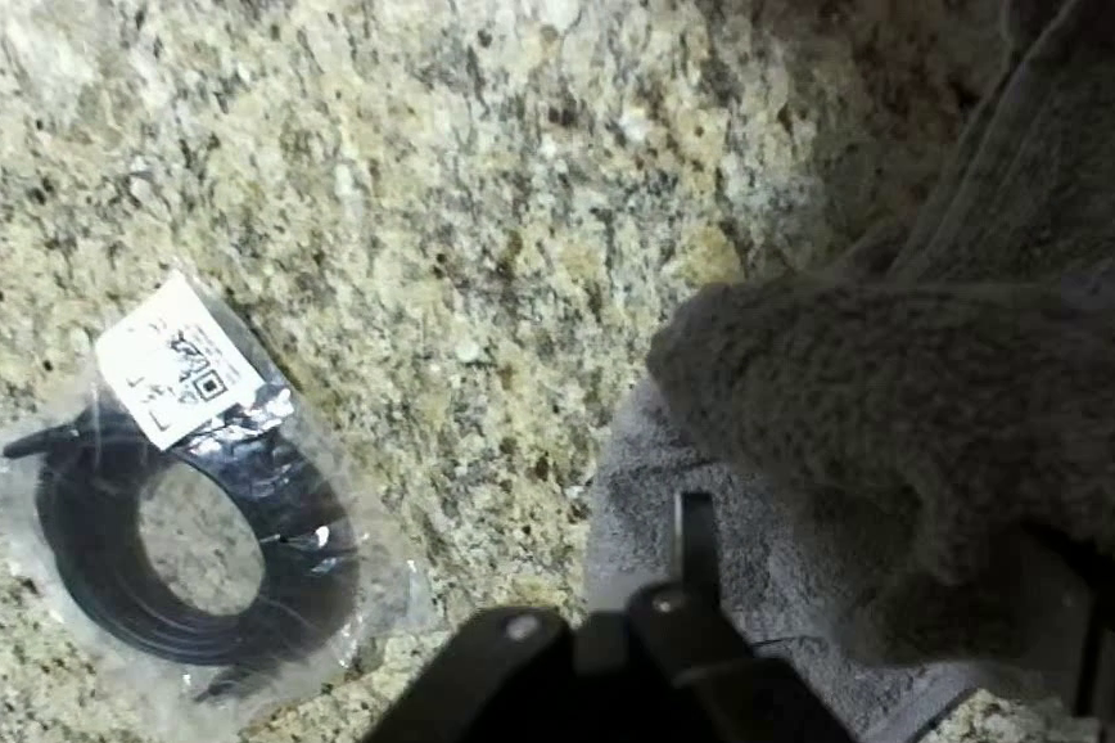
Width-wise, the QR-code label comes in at 2 inches.
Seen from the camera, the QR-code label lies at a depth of 15 inches.
